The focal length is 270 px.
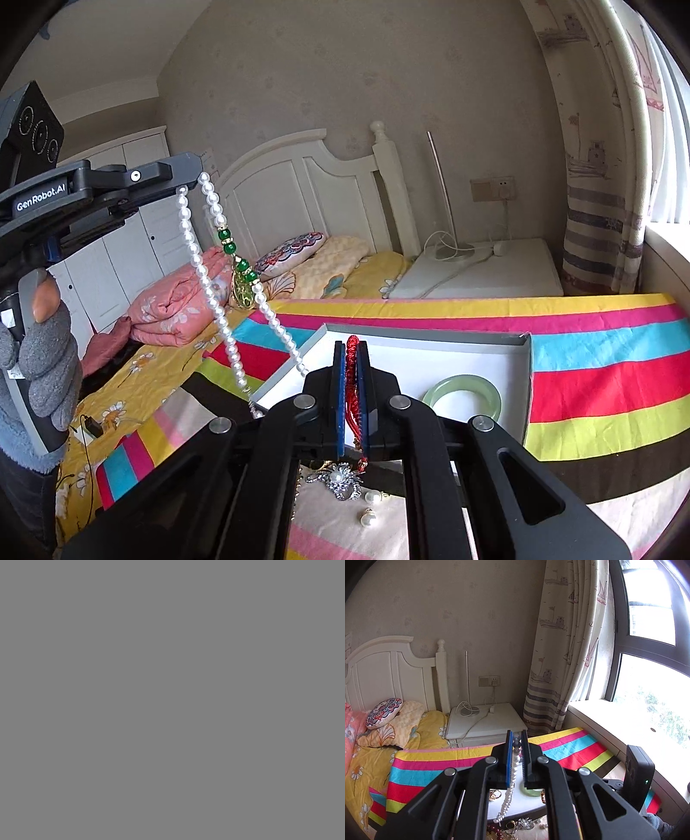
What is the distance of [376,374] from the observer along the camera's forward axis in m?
0.100

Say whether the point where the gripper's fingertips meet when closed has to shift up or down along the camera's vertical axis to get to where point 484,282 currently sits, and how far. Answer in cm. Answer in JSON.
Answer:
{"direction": "up", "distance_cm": 4.0}

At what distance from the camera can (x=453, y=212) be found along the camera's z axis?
0.974 meters

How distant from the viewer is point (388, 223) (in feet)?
3.684

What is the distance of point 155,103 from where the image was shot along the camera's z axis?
1639 millimetres

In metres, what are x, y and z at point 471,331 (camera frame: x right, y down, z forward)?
(0.144, 0.055, 0.281)

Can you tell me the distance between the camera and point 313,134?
3.467 feet

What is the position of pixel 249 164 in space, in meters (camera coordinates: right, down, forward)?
(-0.566, -0.690, 1.347)

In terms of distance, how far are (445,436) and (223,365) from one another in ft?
1.503

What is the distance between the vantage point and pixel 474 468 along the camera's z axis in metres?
0.054

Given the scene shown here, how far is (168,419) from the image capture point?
0.320 metres

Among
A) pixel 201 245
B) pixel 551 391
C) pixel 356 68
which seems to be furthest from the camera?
pixel 201 245

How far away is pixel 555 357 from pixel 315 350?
322 millimetres

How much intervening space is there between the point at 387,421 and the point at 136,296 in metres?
2.362

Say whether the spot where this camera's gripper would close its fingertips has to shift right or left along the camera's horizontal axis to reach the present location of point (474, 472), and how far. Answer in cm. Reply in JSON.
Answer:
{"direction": "right", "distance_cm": 3.4}

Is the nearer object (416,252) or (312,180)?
(416,252)

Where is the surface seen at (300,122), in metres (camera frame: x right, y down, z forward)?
(-0.228, -0.795, 1.117)

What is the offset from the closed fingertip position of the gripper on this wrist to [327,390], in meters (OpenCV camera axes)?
(-0.008, 0.001, -0.042)

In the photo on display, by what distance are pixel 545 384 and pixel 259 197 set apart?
1552 mm

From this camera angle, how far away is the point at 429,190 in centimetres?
98.6

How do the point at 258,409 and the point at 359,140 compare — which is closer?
the point at 258,409

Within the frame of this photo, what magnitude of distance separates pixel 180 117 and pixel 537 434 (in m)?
2.605

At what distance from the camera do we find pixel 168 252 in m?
1.923

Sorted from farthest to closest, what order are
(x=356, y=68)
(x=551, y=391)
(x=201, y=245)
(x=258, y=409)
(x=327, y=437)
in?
1. (x=201, y=245)
2. (x=356, y=68)
3. (x=258, y=409)
4. (x=551, y=391)
5. (x=327, y=437)

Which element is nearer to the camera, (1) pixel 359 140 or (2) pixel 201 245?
(1) pixel 359 140

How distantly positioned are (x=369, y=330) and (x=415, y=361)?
0.271 feet

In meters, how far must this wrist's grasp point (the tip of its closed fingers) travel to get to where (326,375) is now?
0.034
